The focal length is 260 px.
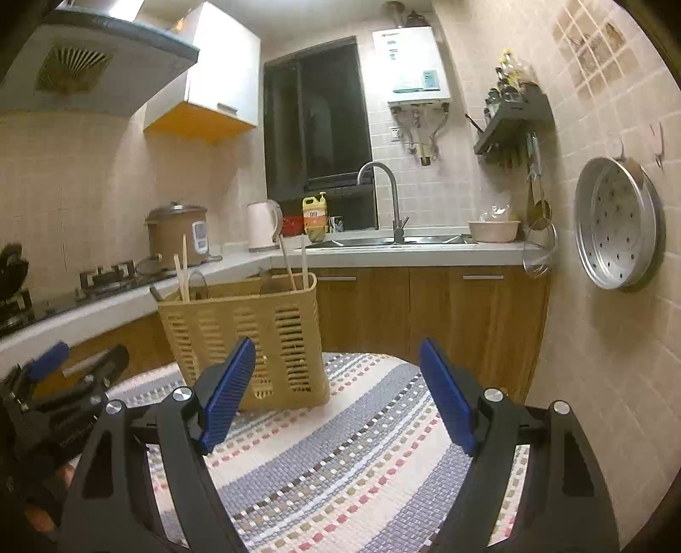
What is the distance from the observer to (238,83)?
3.308ft

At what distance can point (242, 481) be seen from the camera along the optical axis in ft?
0.578

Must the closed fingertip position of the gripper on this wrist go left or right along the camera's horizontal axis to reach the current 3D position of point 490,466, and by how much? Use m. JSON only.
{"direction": "right", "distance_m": 0.035}

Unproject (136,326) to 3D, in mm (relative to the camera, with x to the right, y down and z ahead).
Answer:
(-466, 112, 461)

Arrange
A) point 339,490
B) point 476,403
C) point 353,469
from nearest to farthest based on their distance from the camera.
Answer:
1. point 476,403
2. point 339,490
3. point 353,469

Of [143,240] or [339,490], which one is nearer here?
[339,490]

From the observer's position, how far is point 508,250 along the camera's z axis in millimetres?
705

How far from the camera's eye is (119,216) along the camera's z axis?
0.822 m

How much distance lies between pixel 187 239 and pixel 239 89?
85.5 centimetres

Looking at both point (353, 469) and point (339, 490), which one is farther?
point (353, 469)

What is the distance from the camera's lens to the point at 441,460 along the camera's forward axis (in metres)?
0.188

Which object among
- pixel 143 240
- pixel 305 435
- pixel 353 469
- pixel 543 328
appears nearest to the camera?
pixel 353 469

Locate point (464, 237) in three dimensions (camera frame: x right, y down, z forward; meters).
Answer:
(0.577, -0.186, 1.115)

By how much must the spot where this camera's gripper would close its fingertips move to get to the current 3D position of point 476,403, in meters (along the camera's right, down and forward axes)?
(0.043, 0.005, -0.059)

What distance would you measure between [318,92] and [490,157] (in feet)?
3.718

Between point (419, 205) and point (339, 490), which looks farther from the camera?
point (419, 205)

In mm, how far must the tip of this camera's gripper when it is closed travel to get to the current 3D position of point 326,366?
260

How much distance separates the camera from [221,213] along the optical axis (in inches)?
56.18

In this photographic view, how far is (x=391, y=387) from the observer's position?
0.311m

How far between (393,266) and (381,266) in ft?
0.130

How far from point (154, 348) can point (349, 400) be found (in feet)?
1.669

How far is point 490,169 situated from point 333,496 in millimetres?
1291

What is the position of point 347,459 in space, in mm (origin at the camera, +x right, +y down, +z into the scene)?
(7, 174, 207)

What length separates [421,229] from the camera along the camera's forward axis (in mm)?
1329

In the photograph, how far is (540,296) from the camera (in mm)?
700

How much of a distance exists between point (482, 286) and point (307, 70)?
1.701 metres

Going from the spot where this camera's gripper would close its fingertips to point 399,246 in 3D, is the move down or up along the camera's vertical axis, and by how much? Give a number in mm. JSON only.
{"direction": "up", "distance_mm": 143}
